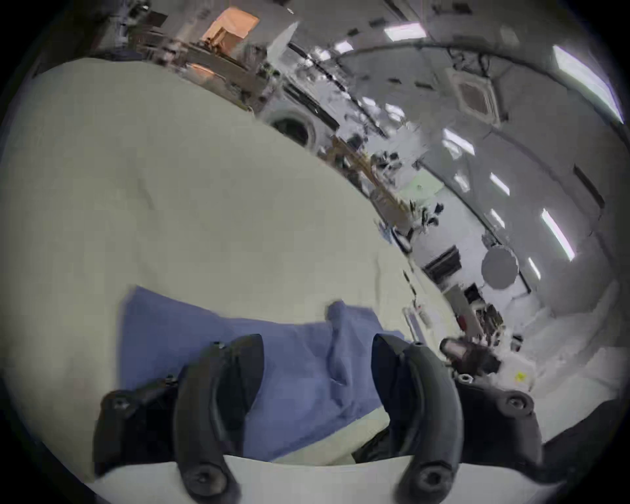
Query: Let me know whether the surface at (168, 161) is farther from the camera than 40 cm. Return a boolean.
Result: False
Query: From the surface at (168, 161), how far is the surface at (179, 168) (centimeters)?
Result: 2.4 cm
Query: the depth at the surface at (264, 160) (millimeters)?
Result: 455 mm
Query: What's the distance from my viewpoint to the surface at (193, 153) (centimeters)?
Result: 25.7 cm
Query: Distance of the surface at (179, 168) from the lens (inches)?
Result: 8.5 in
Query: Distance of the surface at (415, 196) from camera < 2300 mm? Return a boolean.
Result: False
